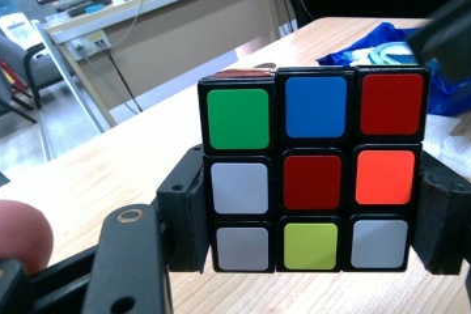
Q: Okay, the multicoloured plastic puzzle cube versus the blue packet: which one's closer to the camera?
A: The nearer one is the multicoloured plastic puzzle cube.
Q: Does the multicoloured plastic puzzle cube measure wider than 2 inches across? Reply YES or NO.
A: YES
